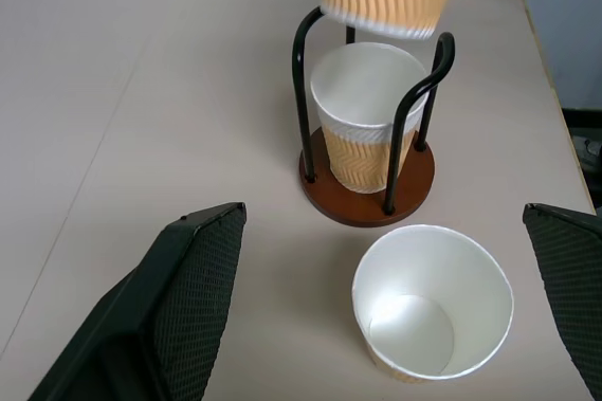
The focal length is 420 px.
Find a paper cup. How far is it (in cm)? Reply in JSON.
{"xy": [361, 81], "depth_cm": 27.6}
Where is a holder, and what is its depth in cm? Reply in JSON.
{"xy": [358, 210], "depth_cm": 29.6}
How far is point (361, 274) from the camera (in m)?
0.215
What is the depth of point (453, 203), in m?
0.308
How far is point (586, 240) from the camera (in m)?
0.078
